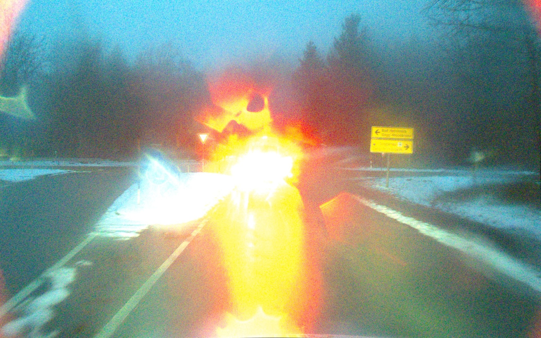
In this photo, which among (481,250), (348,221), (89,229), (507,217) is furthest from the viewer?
(507,217)

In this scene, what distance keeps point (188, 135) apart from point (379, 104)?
14543 millimetres

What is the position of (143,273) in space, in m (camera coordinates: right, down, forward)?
(-1.80, 1.39, 6.21)

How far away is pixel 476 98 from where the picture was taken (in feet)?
63.5

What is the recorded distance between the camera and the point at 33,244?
7.96m

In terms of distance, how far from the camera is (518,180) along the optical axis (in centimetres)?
1984

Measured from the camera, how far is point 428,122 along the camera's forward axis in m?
24.0

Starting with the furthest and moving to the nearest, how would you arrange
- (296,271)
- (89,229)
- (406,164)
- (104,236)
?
1. (406,164)
2. (89,229)
3. (104,236)
4. (296,271)

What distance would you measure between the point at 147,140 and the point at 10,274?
6.07 meters

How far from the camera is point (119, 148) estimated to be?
11357 millimetres

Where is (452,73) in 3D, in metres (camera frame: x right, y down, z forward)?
(7.86, -3.92, 20.16)

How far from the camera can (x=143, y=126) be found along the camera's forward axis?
11.8 meters

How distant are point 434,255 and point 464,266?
0.76 metres

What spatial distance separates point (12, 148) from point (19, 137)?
1.31m

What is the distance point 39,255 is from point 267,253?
3.56 metres

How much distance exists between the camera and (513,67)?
721 inches

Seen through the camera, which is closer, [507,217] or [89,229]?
[89,229]

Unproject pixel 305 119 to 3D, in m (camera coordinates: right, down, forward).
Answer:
(4.55, -6.77, 68.21)

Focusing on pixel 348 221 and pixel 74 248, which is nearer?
pixel 74 248

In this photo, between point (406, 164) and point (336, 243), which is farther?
point (406, 164)

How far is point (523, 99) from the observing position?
61.5 feet

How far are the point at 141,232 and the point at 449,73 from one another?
50.9 ft

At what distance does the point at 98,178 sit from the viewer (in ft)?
37.1
